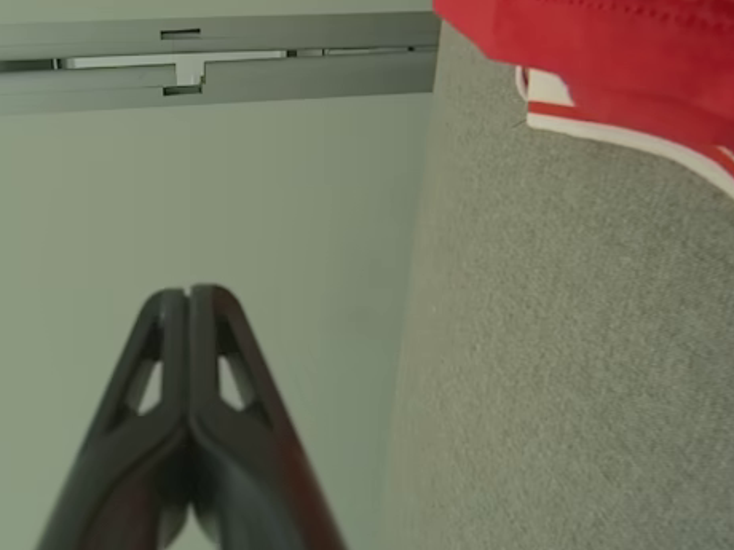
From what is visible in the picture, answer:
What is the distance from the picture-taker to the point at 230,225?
0.707 metres

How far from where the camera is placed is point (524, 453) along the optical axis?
0.983ft

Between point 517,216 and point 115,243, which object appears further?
point 115,243

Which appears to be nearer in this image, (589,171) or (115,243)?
(589,171)

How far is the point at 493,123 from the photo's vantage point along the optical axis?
314mm

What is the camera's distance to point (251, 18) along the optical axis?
621mm

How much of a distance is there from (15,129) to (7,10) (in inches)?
3.72

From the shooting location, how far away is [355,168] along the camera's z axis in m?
0.719

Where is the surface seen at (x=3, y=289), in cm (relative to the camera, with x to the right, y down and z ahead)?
(-31.7, 1.4, 65.7)

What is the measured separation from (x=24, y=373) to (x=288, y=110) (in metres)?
0.346

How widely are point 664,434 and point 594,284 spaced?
4.6 cm

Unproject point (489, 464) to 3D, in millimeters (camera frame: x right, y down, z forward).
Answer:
(45, 73, 328)

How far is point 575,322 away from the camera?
25.9cm

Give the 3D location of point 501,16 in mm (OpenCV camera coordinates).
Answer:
(26, -51, 164)

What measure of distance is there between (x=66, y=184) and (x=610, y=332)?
51.0 centimetres

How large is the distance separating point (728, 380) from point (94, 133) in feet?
1.756

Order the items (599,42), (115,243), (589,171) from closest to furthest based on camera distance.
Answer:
(599,42) < (589,171) < (115,243)

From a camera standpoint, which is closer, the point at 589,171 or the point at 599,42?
the point at 599,42

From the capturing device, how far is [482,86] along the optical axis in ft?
1.061

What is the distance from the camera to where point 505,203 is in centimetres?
30.2

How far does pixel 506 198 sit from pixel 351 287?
1.567 feet

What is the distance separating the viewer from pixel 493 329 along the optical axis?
318 mm

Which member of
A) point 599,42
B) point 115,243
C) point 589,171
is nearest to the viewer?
point 599,42
